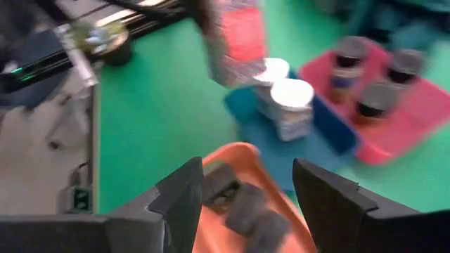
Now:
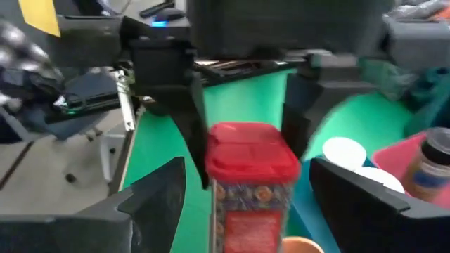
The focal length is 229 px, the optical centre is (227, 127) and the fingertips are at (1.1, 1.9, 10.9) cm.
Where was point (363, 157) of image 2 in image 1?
[284, 70]
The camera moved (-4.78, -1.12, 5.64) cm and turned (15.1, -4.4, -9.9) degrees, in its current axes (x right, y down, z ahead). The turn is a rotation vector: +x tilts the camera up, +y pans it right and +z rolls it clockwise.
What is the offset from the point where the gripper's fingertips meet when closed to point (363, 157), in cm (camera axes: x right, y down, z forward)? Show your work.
Same point in image 1: (284, 70)
Lens distortion: small
With the camera's turn undone = (284, 70) rotated by (-15.1, 4.4, 9.9) degrees = (305, 143)
Parallax in x = 305 − 363 = -58 px
Pixels from centre = 305 − 227 = 78 px
Depth = (focal length × move right − pixels from centre × move ahead) / parallax = (229 × (-4.78) − 78 × 5.64) / (-58) = (-1094.62 − 439.92) / (-58) = -1534.54 / (-58) = 26.5 cm
Right of the camera ≈ 16.0 cm
Down from the camera ≈ 3.4 cm
Offset = (right, down, depth) − fingertips = (16.0, 3.4, 26.5) − (1.1, 1.9, 10.9) = (14.9, 1.5, 15.6) cm
Between the fingers? no
